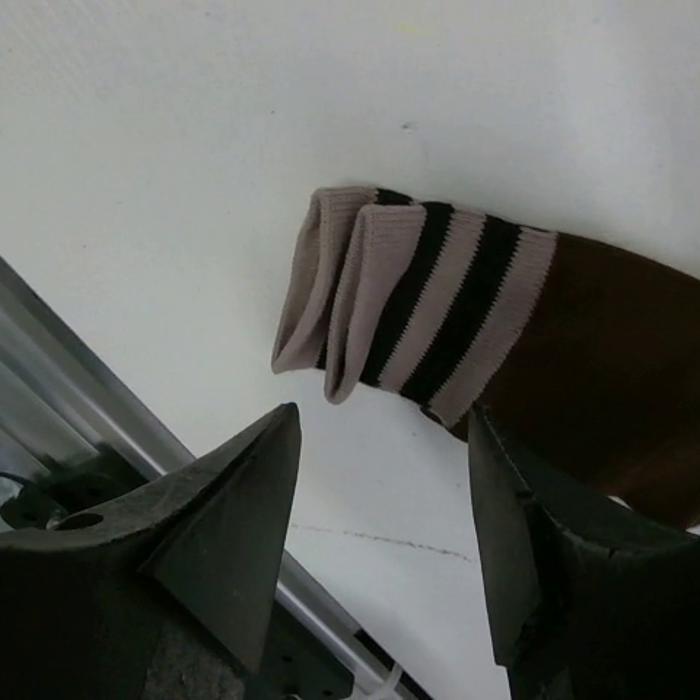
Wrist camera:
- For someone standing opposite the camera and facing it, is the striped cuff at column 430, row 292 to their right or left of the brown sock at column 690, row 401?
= right
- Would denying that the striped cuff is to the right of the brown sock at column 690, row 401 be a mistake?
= no
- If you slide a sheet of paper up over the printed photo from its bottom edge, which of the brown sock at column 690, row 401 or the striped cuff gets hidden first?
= the brown sock
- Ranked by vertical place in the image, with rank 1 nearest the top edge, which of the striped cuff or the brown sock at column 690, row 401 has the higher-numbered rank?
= the brown sock
